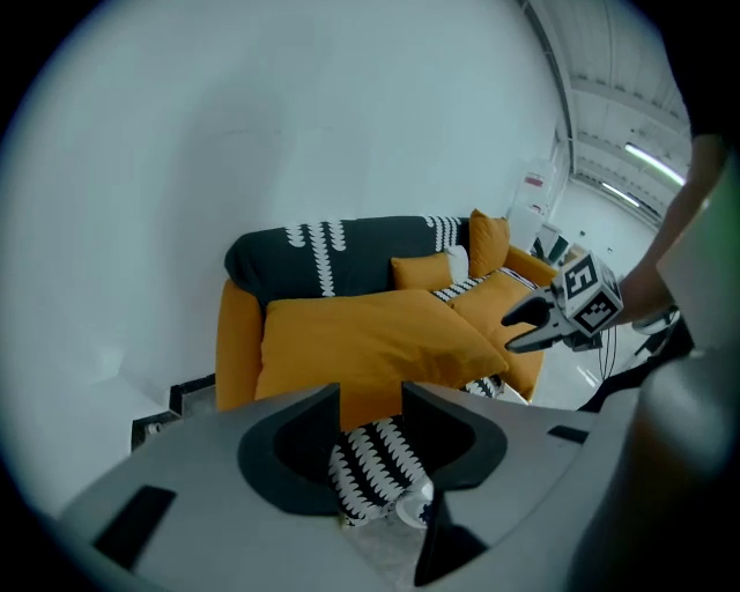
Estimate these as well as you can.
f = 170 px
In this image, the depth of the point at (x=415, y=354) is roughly 29.0 cm.
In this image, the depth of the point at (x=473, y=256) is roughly 85.6 cm.
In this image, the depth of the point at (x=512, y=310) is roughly 27.3 cm.
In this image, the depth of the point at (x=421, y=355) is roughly 29.0 cm.
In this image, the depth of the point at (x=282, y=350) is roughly 27.0 cm.
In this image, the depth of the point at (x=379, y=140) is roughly 47.9 cm.
